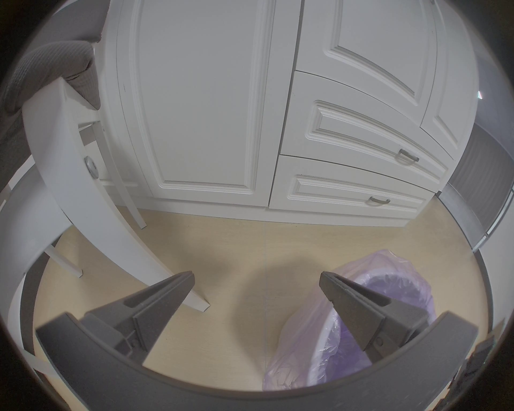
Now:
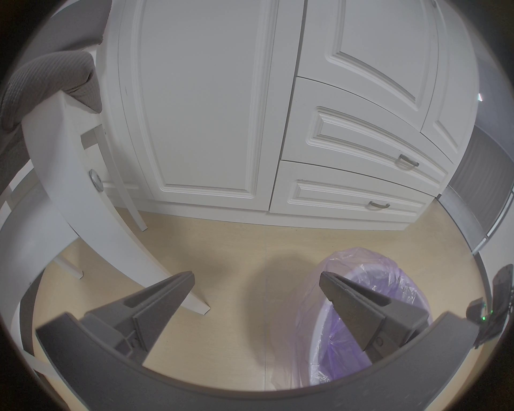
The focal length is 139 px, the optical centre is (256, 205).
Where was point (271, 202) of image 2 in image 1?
[271, 198]
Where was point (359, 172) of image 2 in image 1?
[359, 167]
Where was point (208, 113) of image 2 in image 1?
[207, 108]
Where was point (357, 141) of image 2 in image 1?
[357, 136]
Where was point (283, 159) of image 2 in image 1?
[282, 153]
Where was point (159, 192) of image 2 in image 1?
[158, 189]
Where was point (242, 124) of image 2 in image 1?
[241, 118]
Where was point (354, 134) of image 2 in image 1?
[354, 129]
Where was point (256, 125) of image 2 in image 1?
[255, 120]
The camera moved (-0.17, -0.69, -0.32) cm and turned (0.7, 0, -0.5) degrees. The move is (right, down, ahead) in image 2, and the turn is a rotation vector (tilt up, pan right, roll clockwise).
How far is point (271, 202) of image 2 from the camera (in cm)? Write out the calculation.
In image 1: (271, 198)
Lens distortion: small
Corrected for the turn = (271, 198) rotated by (-0.7, 0, 0.5) degrees = (271, 200)
Shift in y = 200 − 202 = -2 px, too small to triangulate
Estimated depth ≈ 41.1 cm
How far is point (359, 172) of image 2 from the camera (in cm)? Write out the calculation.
In image 1: (359, 167)
Lens distortion: too large to triangulate
Estimated depth ≈ 32.0 cm
